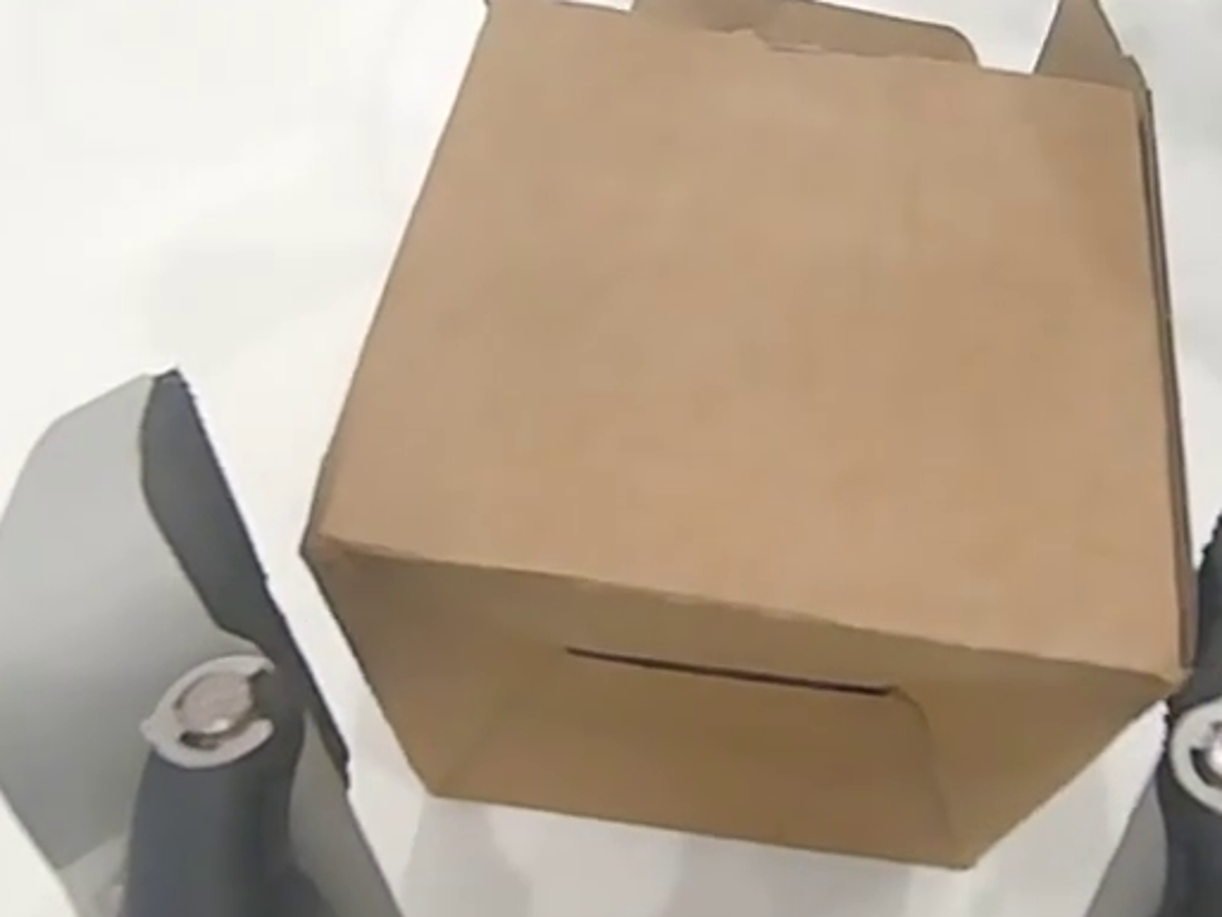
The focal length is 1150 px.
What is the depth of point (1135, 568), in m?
0.105
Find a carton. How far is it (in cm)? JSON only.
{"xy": [782, 367], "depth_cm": 11.4}
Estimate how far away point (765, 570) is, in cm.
10.2
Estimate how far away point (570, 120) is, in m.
0.133
